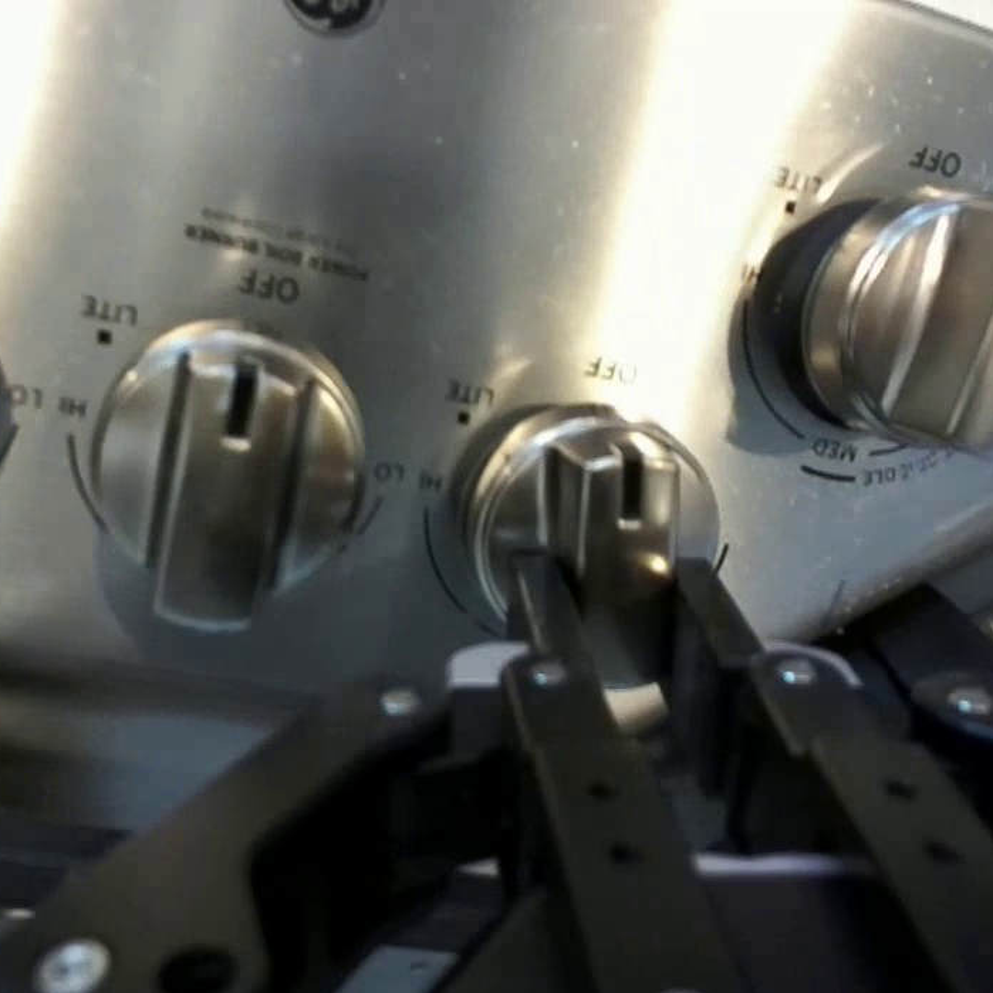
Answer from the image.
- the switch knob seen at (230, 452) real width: 1.6 inches
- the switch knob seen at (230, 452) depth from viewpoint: 5.5 inches
